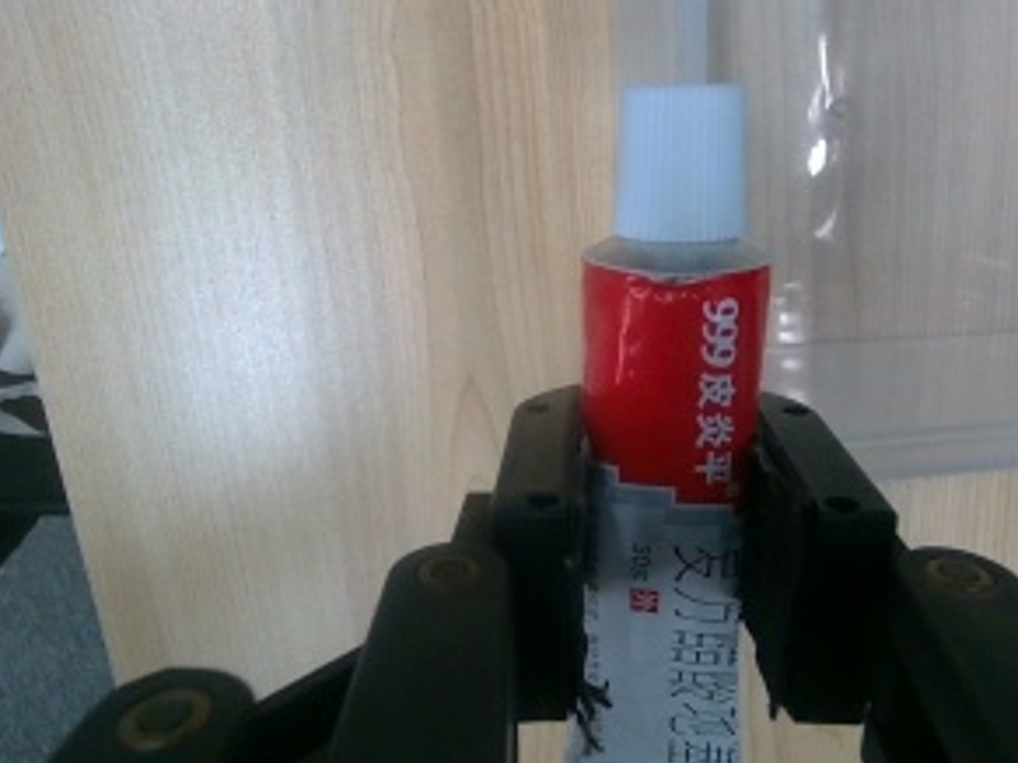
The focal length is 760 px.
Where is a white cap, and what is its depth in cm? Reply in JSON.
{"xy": [680, 166], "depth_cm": 8.3}
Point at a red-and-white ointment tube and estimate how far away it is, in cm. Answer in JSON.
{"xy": [673, 274], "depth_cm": 8.2}
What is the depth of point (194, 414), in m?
0.233
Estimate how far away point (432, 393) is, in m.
0.240
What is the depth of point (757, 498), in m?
0.088
